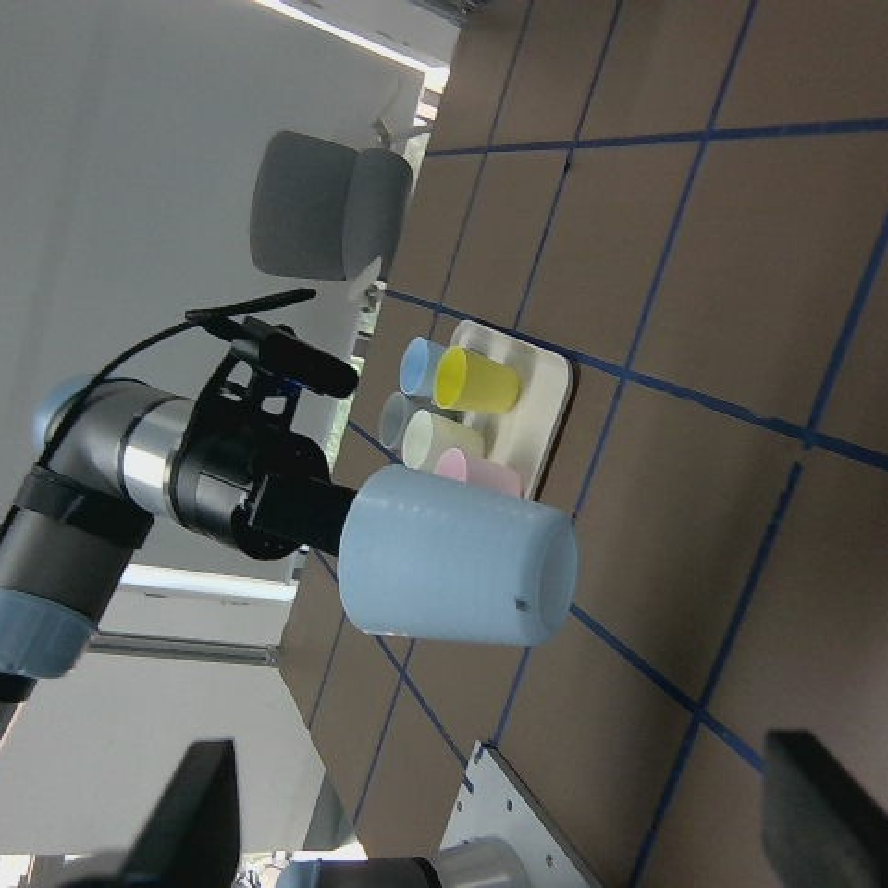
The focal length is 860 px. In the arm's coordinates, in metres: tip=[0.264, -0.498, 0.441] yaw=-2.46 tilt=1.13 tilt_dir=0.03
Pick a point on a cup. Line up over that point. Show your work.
Cup: pixel (457, 554)
Where the gripper would land: right of the image
Offset right in the image ≈ -0.147 m
Offset up in the image ≈ 0.100 m
Image right, in the arm's axes = (cos(yaw), sin(yaw)) = (cos(-2.46), sin(-2.46)) = (-0.777, -0.630)
Image up, in the arm's axes = (-sin(yaw), cos(yaw)) = (0.630, -0.777)
Move = offset right · image right + offset up · image up = -0.147 · (-0.777, -0.630) + 0.100 · (0.630, -0.777) = (0.177, 0.015) m
New position = tip + move = (0.264, -0.498) + (0.177, 0.015) = (0.441, -0.483) m
Distance to move = √(0.177² + 0.015²) = 0.178 m
Lined up before moving (within 0.02 m)? 0.178 ≥ 0.02, so no
